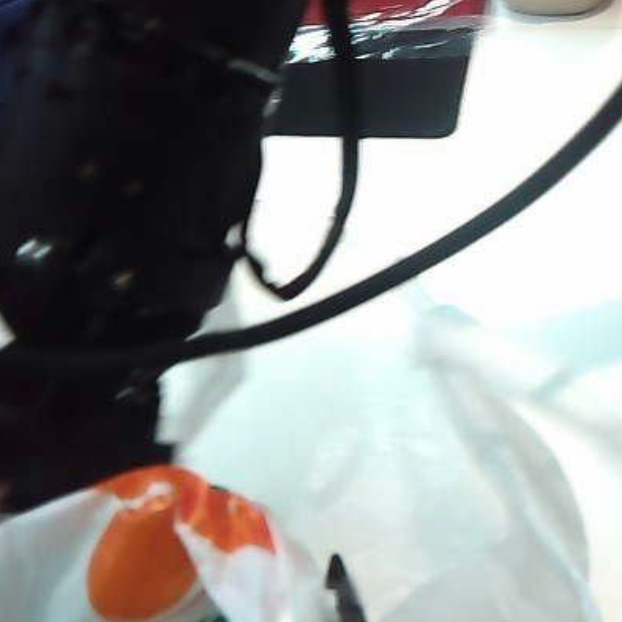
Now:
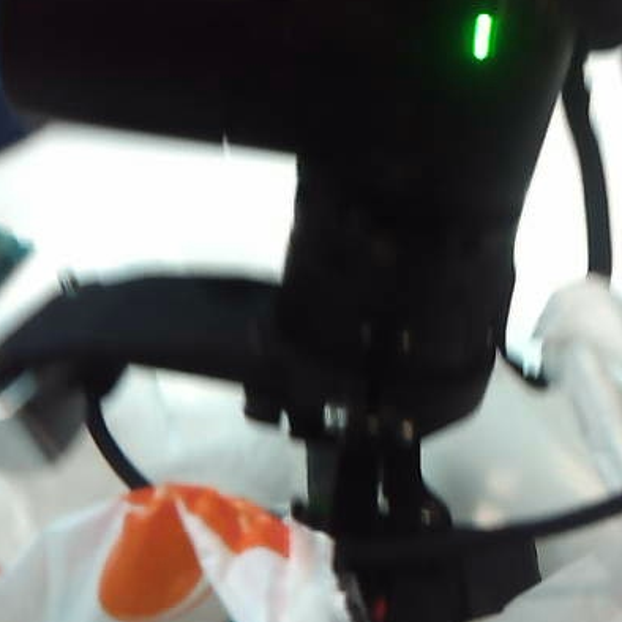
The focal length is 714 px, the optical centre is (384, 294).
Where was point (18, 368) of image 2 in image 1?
moved
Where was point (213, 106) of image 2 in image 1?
moved
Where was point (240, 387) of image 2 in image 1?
moved
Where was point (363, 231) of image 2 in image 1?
moved
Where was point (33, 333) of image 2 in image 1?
moved
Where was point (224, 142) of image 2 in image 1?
moved
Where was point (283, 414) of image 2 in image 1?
moved
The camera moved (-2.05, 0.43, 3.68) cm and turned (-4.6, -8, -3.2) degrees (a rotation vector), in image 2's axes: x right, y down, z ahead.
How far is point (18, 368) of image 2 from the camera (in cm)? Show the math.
Match in image 1: it moved, so can't triangulate
Estimated depth: about 17.8 cm
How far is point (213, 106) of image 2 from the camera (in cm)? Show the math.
Match in image 1: it moved, so can't triangulate
Estimated depth: about 13.4 cm
